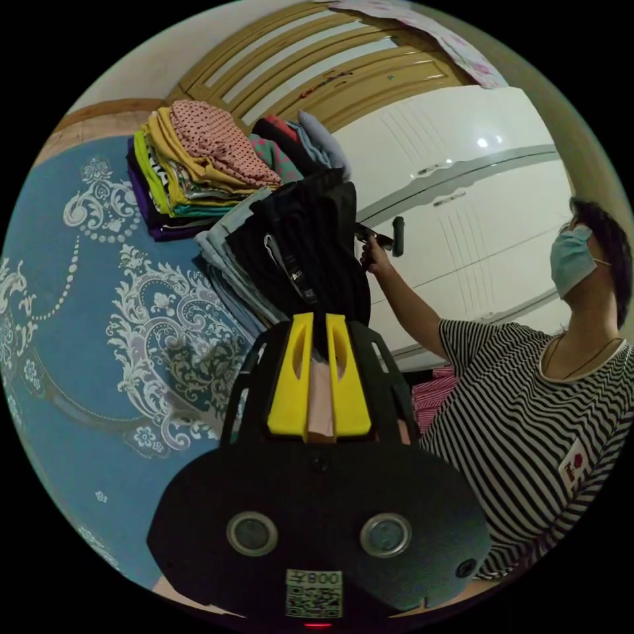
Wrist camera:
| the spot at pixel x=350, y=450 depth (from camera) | 5 cm |
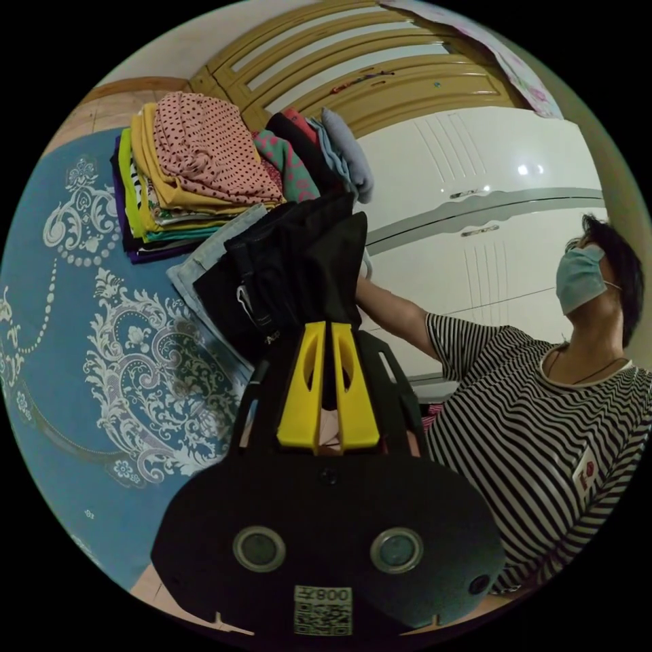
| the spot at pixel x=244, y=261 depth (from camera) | 27 cm |
